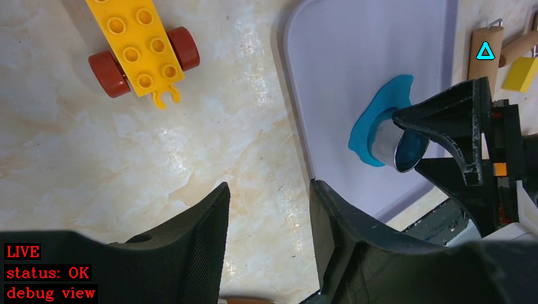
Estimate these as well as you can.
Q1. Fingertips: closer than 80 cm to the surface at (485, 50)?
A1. Yep

